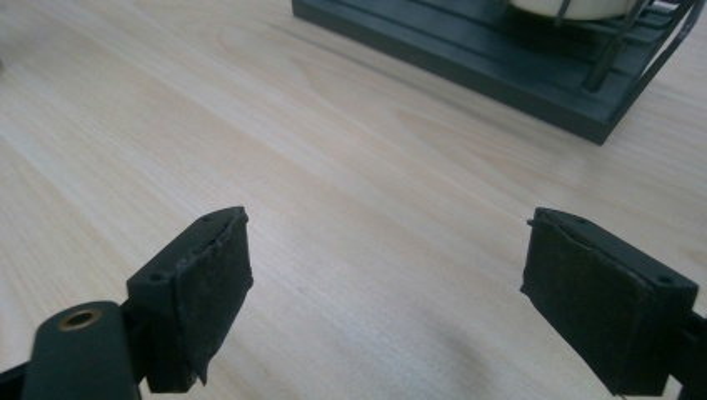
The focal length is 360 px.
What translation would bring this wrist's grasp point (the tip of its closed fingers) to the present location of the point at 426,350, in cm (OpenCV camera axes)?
(1.7, 4.7, 1.5)

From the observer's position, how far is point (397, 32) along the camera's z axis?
0.235m

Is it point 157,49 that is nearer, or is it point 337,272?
point 337,272

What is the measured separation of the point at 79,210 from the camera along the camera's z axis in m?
0.162

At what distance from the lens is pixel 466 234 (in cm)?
15.7

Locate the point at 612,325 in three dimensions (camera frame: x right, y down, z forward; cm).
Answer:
(5.1, 2.5, 7.0)

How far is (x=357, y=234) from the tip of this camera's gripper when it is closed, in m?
0.045

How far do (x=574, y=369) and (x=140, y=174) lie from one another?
0.200 metres

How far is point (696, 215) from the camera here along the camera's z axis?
0.164m

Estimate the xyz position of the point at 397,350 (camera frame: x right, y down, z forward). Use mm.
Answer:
(16, 53, 127)

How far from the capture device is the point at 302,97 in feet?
0.702

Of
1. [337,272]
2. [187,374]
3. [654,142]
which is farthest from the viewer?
[654,142]

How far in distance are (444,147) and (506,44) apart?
83mm

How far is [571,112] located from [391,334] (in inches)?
5.98

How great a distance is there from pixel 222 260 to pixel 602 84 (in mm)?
212

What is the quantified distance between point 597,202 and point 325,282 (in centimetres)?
13.2

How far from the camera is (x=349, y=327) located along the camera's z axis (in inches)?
5.20

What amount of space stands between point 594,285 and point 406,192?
102mm

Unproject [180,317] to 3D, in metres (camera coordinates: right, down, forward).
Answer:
(-0.031, 0.021, 0.064)

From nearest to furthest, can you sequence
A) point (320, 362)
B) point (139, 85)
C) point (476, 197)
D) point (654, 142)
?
point (320, 362)
point (476, 197)
point (654, 142)
point (139, 85)

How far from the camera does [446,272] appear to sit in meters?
0.146

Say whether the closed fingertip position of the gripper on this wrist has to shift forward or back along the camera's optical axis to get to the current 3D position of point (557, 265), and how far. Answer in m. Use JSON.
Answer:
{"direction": "back", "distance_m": 0.027}

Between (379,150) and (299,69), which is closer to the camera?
(379,150)

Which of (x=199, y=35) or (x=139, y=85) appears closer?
(x=139, y=85)

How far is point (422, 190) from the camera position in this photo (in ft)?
0.564

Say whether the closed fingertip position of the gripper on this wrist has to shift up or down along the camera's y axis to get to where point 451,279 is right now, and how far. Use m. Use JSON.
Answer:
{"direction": "down", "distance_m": 0.025}

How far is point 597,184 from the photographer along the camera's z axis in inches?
6.93
